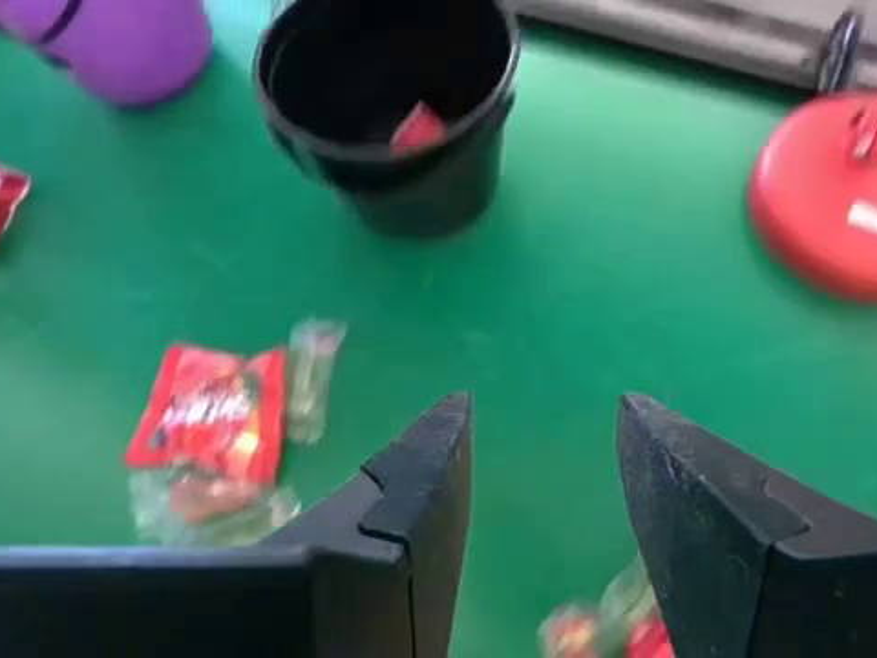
Which direction in the picture, right or left, would the black cup travel if it were pushed directly away from the gripper?
left
Which side of the image centre is crowded by the red packet @ <211, 421>, right or left?
left
A stop to keep the black cup from being shoved away by the gripper should go on which side of the black cup, left or right, in the camera's view?
left
If fog creeps into the image from the top edge, which of the red packet @ <211, 421> or the black cup is swallowed first?
the black cup
